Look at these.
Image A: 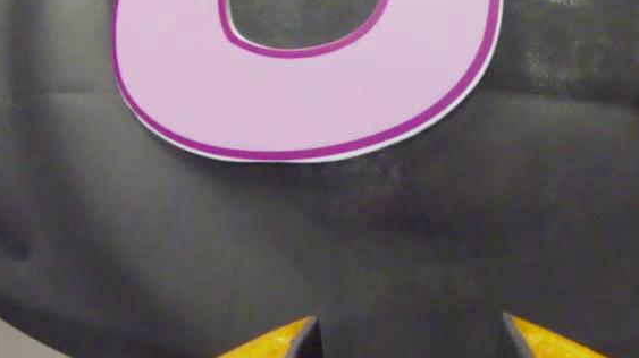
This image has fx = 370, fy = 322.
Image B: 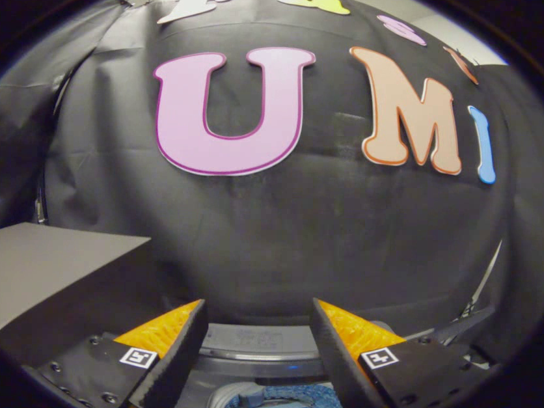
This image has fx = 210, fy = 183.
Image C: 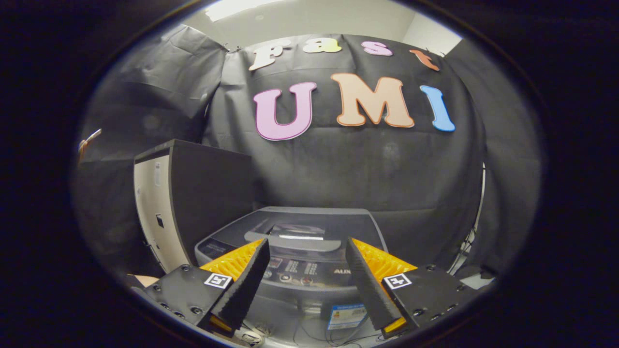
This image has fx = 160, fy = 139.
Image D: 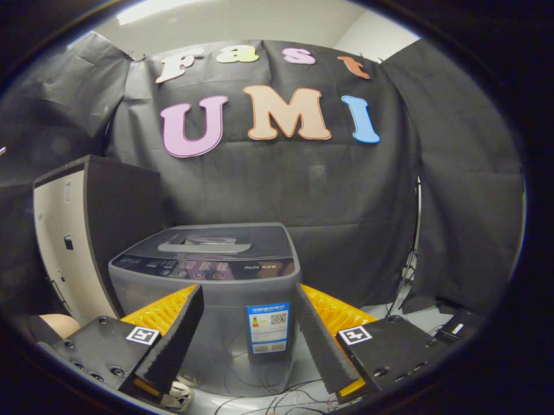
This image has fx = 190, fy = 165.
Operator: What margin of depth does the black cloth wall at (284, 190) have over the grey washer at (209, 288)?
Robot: approx. 463 millimetres
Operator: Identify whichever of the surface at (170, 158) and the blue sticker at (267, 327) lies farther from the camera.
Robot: the surface at (170, 158)
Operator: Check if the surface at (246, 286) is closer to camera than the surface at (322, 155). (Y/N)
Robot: Y
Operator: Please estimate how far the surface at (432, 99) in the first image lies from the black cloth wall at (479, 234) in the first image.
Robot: approx. 100 millimetres
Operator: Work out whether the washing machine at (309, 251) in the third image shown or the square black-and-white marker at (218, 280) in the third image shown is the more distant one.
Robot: the washing machine
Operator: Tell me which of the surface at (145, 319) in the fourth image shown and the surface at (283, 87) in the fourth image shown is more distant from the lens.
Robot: the surface at (283, 87) in the fourth image shown
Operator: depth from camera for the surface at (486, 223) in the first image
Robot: approx. 208 millimetres
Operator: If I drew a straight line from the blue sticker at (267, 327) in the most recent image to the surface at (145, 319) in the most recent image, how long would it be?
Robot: approx. 238 millimetres
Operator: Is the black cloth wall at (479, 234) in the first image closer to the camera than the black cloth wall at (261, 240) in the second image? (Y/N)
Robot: Y
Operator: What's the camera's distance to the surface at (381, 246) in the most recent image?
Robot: approx. 759 millimetres
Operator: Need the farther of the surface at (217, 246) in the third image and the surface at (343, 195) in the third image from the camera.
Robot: the surface at (343, 195) in the third image
